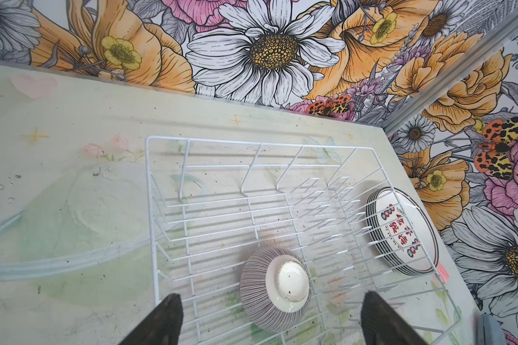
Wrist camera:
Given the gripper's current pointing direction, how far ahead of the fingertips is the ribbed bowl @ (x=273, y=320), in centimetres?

Around 12.4 centimetres forward.

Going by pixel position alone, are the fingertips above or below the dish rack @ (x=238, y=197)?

The fingertips appear below the dish rack @ (x=238, y=197) in the picture.

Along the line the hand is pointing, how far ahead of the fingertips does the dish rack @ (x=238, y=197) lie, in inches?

The dish rack @ (x=238, y=197) is 11.9 inches ahead.

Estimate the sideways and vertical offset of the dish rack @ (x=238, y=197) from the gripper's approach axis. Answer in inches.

It's 2.4 inches to the left and 5.1 inches down.

